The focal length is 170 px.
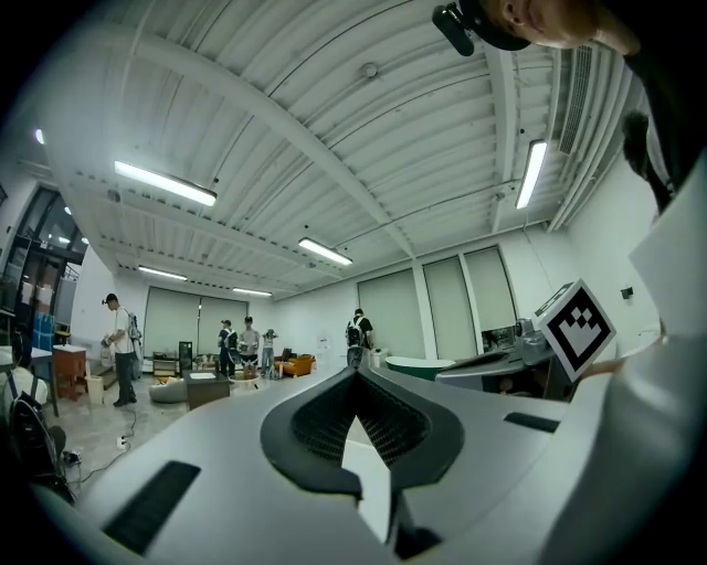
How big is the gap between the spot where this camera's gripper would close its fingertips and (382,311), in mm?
3915

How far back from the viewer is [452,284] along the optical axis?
3232mm

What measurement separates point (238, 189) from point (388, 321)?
146.03 inches

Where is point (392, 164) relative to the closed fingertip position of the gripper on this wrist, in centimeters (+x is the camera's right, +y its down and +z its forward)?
(41.9, -136.6, 147.5)

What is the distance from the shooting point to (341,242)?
311.0 cm

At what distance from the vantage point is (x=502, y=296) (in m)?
2.603

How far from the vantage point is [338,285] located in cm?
471.0

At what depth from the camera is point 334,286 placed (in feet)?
15.768

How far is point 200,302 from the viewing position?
4.128m

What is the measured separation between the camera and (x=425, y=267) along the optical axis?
3.612 meters

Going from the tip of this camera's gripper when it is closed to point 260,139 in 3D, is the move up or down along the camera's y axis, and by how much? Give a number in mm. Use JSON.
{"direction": "up", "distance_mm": 1398}

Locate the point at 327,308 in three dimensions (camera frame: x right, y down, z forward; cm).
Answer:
(-76.5, 71.8, 477.1)

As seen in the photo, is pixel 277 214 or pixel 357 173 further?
pixel 277 214

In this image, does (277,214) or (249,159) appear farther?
(277,214)

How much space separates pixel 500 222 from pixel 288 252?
411.2 centimetres

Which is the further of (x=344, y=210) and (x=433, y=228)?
(x=433, y=228)

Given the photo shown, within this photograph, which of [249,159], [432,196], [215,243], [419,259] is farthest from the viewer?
[419,259]

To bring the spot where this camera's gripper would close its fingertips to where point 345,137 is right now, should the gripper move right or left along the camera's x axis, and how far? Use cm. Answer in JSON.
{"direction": "left", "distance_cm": 8.9}

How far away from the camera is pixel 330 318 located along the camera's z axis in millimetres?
4647

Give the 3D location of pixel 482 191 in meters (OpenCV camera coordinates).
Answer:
(1.621, -1.172, 1.642)

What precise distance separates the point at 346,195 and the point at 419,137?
3.586 ft

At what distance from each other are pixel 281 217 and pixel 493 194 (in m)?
3.194

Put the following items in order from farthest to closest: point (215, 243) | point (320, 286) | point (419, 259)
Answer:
point (320, 286), point (419, 259), point (215, 243)

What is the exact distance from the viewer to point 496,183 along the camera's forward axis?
5.412ft

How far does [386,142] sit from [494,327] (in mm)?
3501

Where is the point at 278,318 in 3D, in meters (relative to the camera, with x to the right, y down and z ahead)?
(-2.838, 1.314, 5.942)

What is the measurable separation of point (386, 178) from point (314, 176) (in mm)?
832
